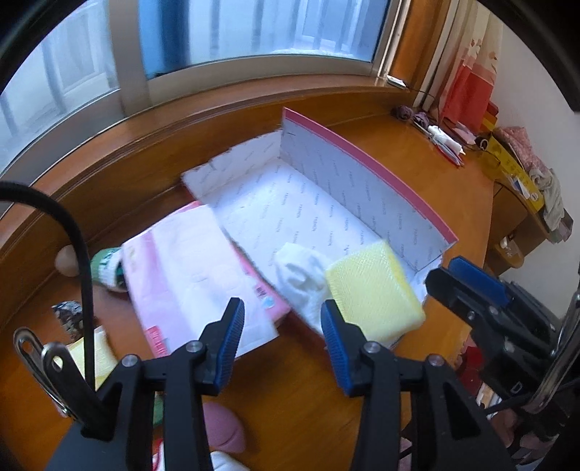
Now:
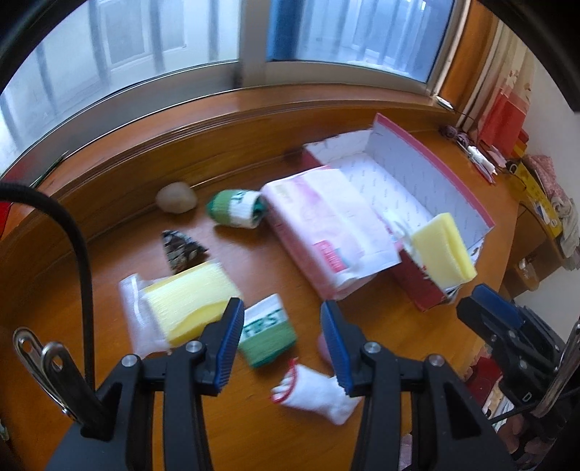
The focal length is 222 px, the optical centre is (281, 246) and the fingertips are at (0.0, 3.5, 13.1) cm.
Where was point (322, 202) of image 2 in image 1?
[162, 267]
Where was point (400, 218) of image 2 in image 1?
[302, 254]
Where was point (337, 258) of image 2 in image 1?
[165, 350]
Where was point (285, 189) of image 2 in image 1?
[134, 252]
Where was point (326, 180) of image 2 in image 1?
[181, 228]
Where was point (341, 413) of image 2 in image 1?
out of view
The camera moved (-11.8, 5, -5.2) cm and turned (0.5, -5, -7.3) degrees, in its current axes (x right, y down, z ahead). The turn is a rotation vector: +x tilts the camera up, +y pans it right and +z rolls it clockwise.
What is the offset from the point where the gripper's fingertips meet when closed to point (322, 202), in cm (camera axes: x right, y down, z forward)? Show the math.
Same point in image 1: (162, 267)
Lens distortion: too large to triangulate
Depth ~ 20.7 cm
Right of the camera = (x - centre x) * depth / focal length = (322 - 281) * 20.7 / 222 = 3.8 cm
Down from the camera = (y - centre y) * depth / focal length = (202 - 246) * 20.7 / 222 = -4.1 cm
Offset = (right, down, depth) - fingertips = (3.8, -4.1, 20.7) - (0.0, 3.5, 13.1) = (3.8, -7.6, 7.6) cm
Between the fingers? no
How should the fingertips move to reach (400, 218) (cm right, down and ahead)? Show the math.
Same point in image 1: (302, 254)
Lens distortion: too large to triangulate
Depth ~ 25.3 cm
Right of the camera ~ 15.2 cm
Down from the camera ~ -3.5 cm
Offset = (right, down, depth) - fingertips = (15.2, -3.5, 25.3) - (0.0, 3.5, 13.1) = (15.2, -7.0, 12.2) cm
Between the fingers? no
